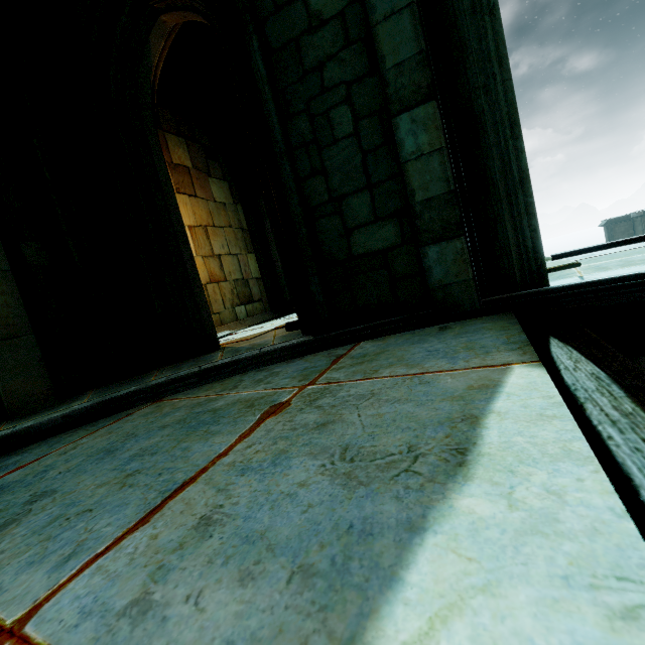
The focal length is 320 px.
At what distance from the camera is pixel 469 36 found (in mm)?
2781

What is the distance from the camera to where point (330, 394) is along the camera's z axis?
6.34ft

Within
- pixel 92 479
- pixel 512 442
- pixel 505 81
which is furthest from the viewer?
pixel 505 81

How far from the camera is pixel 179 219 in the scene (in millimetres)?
5066

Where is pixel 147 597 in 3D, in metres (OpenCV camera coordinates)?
(-0.43, 0.68, 0.80)

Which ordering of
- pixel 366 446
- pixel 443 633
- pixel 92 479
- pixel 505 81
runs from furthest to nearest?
1. pixel 505 81
2. pixel 92 479
3. pixel 366 446
4. pixel 443 633

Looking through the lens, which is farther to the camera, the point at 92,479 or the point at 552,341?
the point at 552,341

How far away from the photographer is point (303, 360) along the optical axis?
3092 millimetres

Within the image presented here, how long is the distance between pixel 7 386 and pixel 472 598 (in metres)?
4.99

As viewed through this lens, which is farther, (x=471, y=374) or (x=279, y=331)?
(x=279, y=331)

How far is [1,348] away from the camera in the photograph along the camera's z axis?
3.72 m

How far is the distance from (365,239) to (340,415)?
2.21 meters

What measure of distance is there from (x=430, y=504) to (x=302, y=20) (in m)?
4.14

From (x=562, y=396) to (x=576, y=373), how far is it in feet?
1.02

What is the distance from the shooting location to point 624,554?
61 centimetres

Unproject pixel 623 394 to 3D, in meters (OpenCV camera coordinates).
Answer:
(1.35, 0.32, 1.45)

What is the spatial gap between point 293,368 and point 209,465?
148cm

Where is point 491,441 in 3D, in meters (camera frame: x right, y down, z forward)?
(0.56, 0.39, 1.06)

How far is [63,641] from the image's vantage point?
0.74 meters

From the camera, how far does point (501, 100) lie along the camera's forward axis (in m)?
2.83

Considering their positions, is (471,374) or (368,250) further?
(368,250)

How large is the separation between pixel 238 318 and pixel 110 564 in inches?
315

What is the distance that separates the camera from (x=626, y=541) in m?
0.63
